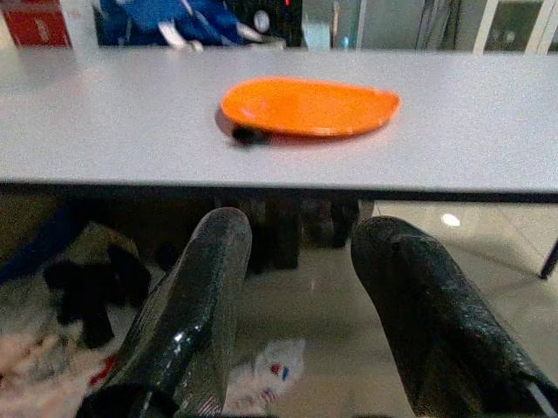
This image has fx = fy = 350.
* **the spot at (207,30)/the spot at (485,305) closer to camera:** spot at (485,305)
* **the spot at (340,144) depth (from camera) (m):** 0.369
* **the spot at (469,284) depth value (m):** 0.065
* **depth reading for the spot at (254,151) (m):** 0.349
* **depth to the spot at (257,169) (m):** 0.319
